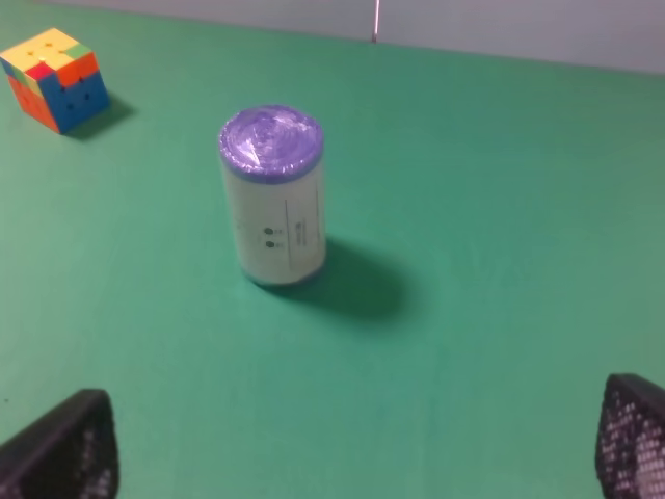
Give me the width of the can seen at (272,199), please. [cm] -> Approx. 5.9 centimetres
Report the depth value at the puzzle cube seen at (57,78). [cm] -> Approx. 52.3 centimetres
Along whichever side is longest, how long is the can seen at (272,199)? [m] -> Approx. 0.121 metres
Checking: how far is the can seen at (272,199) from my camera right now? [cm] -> Approx. 37.3 centimetres
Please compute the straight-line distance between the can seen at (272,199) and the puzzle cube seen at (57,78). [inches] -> Approx. 10.5 inches
